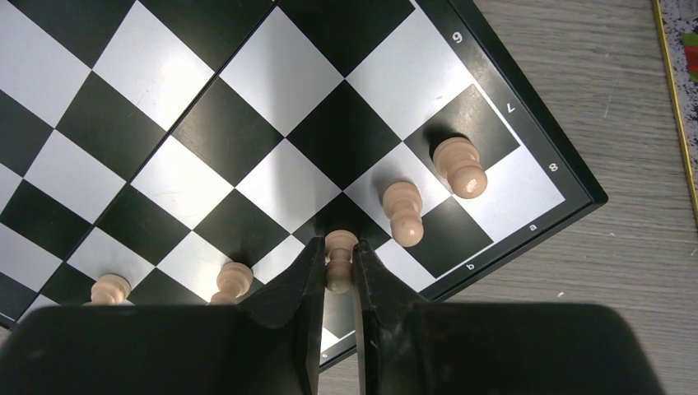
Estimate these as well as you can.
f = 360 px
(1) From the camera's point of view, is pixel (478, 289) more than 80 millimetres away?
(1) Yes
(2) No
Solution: (1)
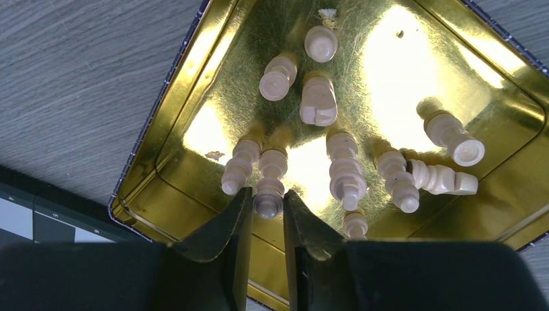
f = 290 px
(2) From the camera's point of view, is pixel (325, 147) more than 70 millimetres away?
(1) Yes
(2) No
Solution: (1)
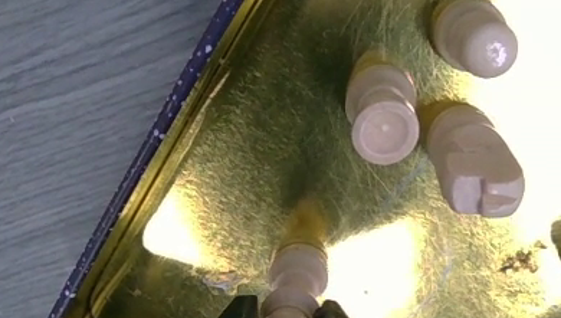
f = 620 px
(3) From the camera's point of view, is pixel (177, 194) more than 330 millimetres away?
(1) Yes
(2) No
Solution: (2)
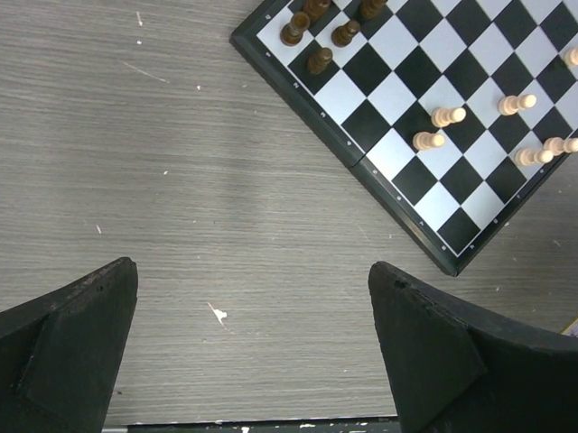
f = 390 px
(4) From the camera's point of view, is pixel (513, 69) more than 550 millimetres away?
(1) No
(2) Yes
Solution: (1)
